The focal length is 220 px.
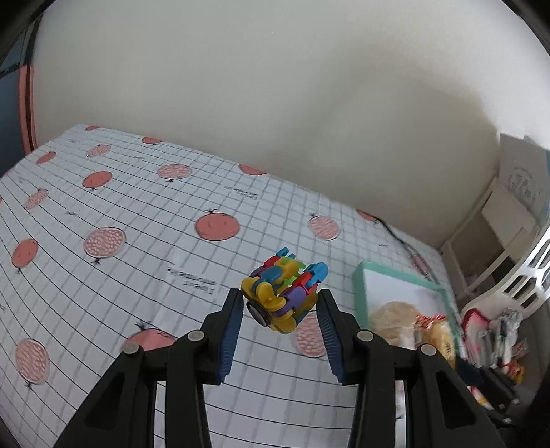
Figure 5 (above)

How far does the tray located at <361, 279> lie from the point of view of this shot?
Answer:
approx. 0.313 m
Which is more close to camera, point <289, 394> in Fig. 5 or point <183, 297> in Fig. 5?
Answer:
point <289, 394> in Fig. 5
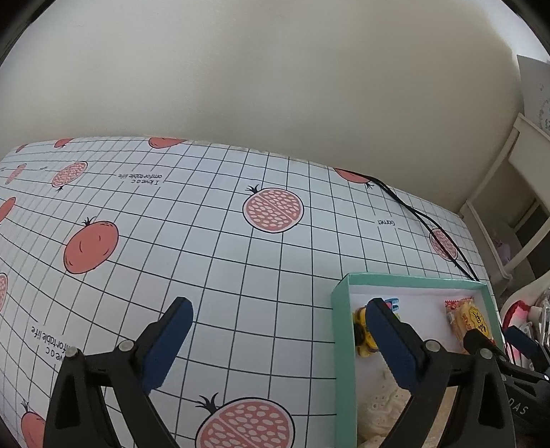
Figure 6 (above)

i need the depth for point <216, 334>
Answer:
approx. 0.139 m
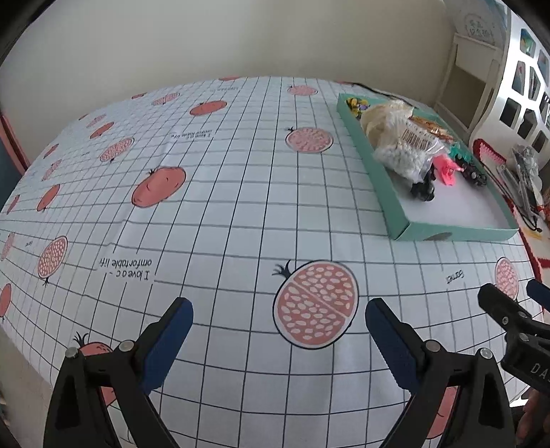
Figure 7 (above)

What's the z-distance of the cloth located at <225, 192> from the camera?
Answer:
approx. 0.218 m
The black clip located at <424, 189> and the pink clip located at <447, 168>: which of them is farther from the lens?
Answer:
the pink clip
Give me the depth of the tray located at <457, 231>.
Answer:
approx. 0.165 m
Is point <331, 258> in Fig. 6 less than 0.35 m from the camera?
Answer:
yes
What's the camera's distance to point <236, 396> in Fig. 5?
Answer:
approx. 0.173 m
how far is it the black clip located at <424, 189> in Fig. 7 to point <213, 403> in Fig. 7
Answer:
approx. 0.268 m
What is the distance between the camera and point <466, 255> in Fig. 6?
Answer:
approx. 0.254 m
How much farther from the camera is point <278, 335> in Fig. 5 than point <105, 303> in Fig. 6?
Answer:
0.108 m
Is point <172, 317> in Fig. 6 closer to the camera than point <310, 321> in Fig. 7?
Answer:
yes
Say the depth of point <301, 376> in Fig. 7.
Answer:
approx. 0.119 m
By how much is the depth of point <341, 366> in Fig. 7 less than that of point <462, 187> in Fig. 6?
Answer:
0.249 m
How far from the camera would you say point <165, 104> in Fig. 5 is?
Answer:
approx. 0.510 m
